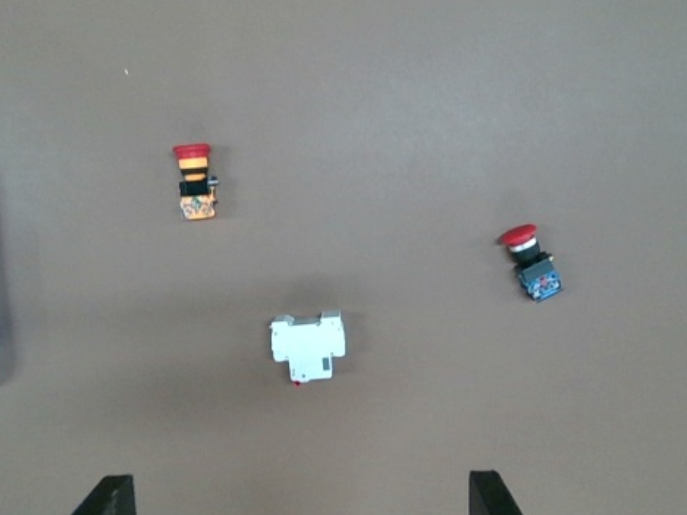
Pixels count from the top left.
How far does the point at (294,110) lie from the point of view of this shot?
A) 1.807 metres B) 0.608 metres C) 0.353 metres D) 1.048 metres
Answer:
B) 0.608 metres
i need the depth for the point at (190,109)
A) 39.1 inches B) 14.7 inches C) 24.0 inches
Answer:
C) 24.0 inches
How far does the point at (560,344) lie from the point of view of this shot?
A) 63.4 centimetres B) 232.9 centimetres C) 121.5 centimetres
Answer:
A) 63.4 centimetres
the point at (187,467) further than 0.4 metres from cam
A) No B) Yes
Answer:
B) Yes
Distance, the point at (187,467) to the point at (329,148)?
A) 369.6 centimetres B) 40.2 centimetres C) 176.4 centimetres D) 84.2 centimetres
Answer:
B) 40.2 centimetres
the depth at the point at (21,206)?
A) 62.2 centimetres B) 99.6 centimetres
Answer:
A) 62.2 centimetres
